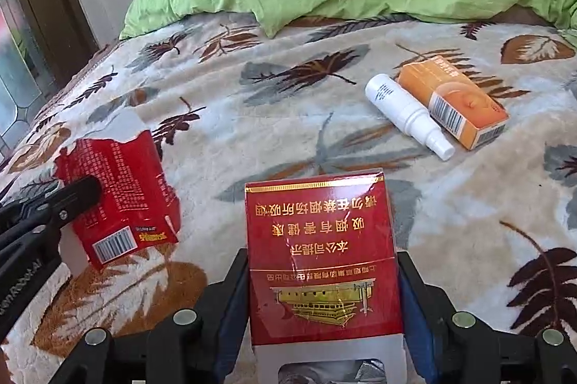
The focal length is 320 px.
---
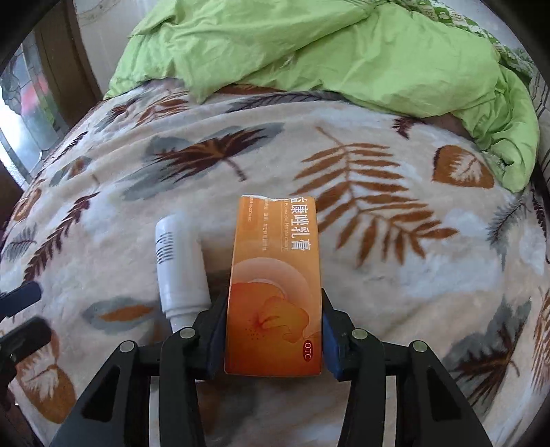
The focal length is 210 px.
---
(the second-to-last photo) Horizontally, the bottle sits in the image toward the right.
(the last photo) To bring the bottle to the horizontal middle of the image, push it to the right.
